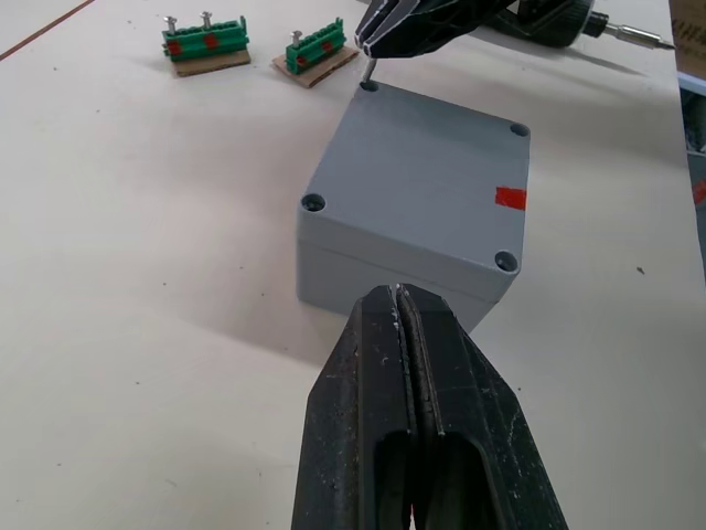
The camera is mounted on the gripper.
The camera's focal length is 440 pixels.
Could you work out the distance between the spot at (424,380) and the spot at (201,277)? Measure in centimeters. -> 13.9 centimeters.
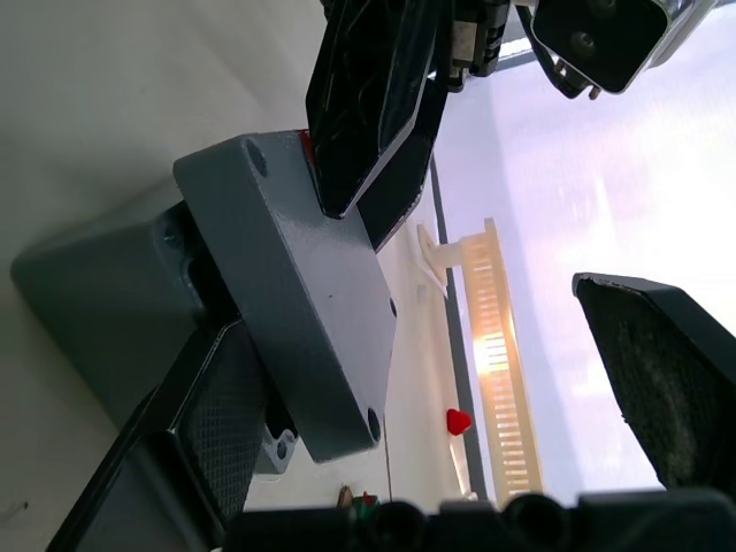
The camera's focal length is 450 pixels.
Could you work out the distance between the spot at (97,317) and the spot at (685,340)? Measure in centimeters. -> 10.7 centimeters.
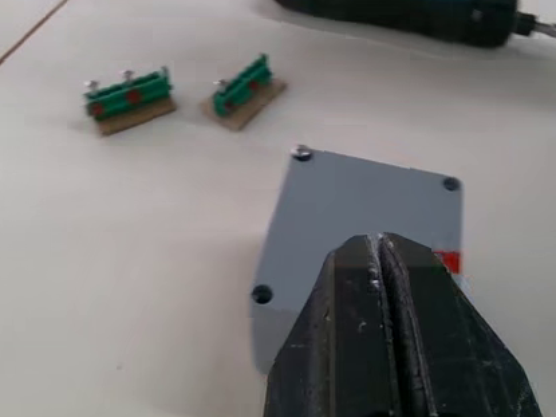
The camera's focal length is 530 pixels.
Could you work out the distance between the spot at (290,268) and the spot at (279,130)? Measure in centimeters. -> 14.0 centimeters.
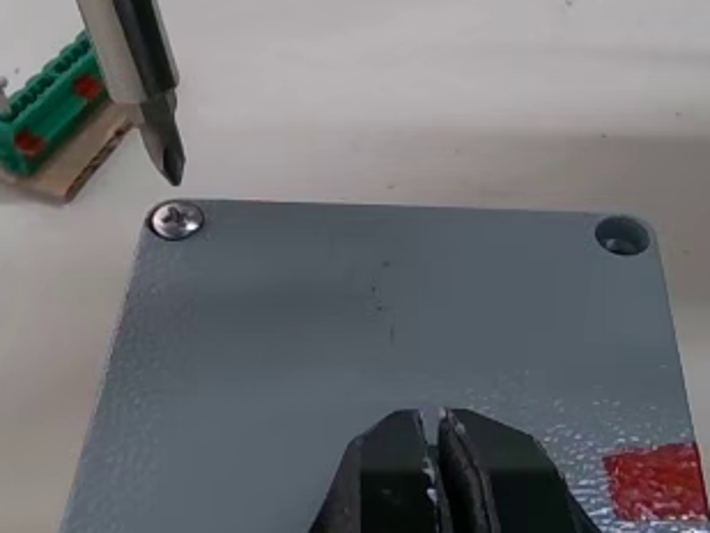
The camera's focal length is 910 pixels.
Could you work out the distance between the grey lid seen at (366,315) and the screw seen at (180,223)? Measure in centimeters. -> 3.1 centimeters.
